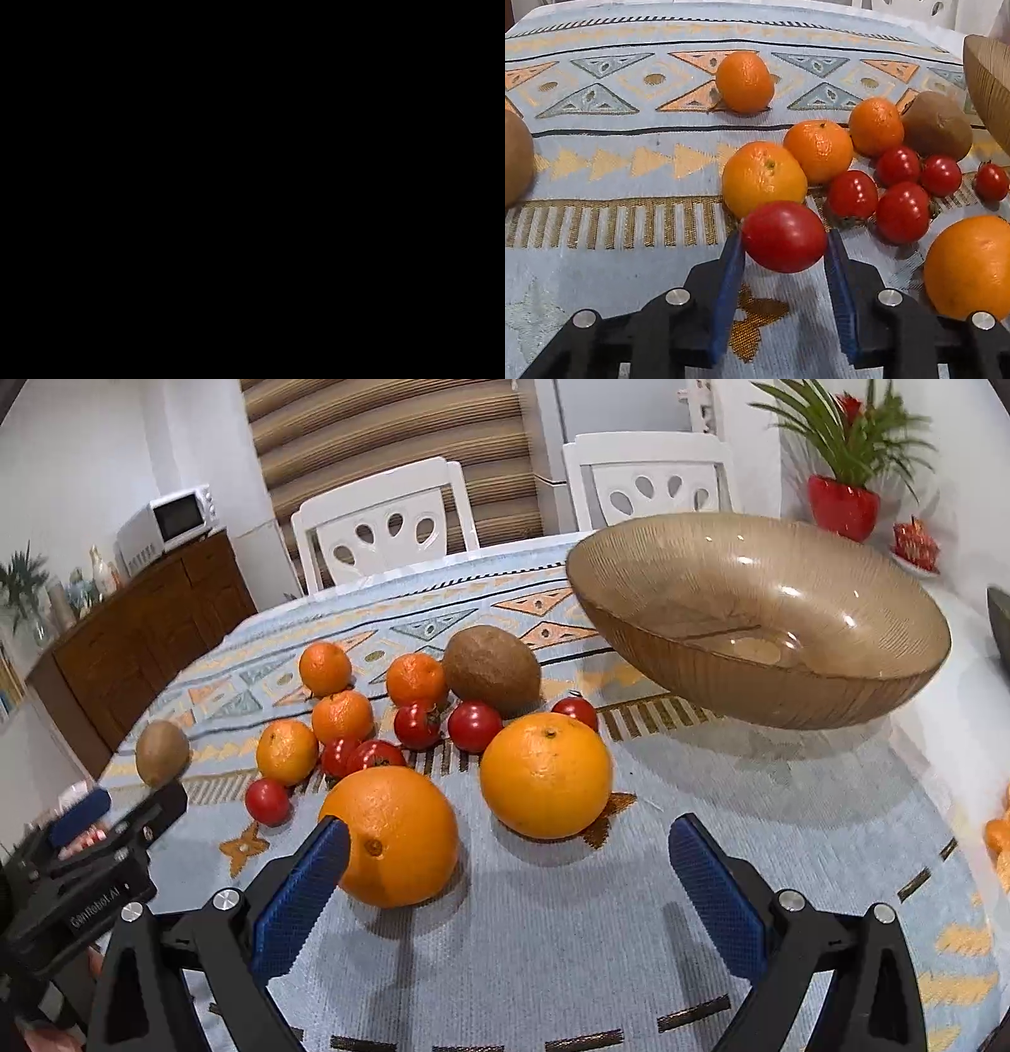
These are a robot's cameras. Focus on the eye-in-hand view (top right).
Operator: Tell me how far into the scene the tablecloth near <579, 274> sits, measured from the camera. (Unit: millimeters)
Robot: It's roughly 119 millimeters from the lens.
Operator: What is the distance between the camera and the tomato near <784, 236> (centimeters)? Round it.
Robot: 11 centimeters from the camera.
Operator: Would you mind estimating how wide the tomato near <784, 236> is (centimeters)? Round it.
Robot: I'd say 3 centimeters.
